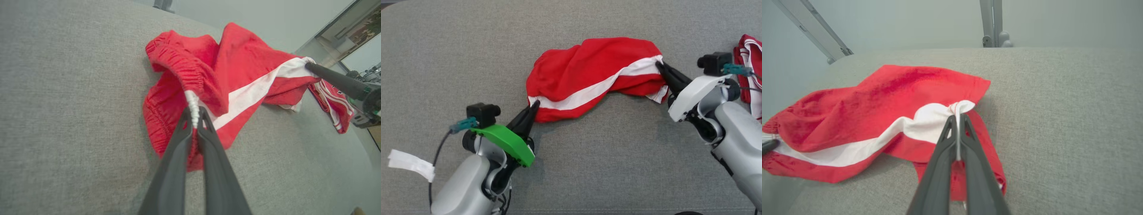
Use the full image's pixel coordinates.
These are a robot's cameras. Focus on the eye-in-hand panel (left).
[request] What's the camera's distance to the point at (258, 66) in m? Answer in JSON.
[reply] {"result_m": 0.23}
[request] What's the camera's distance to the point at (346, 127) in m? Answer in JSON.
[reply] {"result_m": 0.33}
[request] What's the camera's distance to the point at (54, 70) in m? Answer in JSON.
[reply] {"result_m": 0.14}
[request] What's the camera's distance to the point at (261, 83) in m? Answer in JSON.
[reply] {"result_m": 0.21}
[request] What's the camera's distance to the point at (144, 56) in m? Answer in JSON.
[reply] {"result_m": 0.20}
